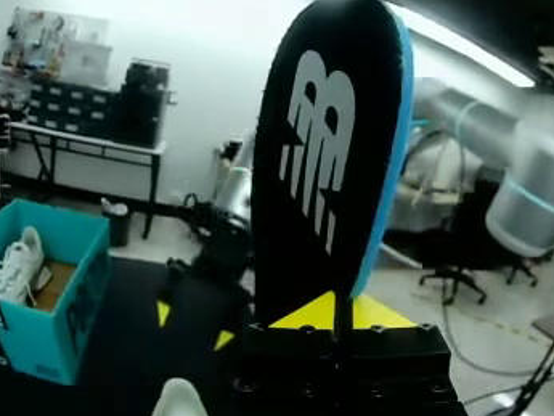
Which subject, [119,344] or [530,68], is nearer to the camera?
[119,344]

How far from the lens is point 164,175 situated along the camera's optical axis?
10.069 ft

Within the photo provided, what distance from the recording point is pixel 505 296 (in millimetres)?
2752

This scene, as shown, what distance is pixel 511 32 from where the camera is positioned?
3024 millimetres

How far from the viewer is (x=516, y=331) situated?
2.135 metres

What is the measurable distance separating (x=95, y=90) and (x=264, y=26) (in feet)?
5.423

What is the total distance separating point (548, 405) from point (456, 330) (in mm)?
978

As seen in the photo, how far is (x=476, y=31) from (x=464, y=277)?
2764 millimetres

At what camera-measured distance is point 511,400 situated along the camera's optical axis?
54.91 inches

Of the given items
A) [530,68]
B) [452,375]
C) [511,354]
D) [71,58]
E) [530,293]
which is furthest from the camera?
[530,68]

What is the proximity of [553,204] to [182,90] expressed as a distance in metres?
2.995

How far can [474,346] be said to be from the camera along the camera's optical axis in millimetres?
1977

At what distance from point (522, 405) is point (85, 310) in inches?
54.87

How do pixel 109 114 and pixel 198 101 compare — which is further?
pixel 198 101

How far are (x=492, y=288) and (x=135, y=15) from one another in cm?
440.1

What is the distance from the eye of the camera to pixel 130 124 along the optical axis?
8.152 ft

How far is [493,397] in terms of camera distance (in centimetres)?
144.9

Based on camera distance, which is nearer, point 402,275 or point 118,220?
point 118,220

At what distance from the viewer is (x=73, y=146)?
2.816 m

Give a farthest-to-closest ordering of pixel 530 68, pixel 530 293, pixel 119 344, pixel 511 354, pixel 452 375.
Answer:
pixel 530 68, pixel 530 293, pixel 511 354, pixel 452 375, pixel 119 344

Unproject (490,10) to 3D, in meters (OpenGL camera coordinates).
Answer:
(2.422, 2.293, -2.877)

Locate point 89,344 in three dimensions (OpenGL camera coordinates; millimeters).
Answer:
(-382, -275, -560)

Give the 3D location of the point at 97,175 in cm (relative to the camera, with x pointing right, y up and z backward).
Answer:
(-176.0, 24.5, -295.4)
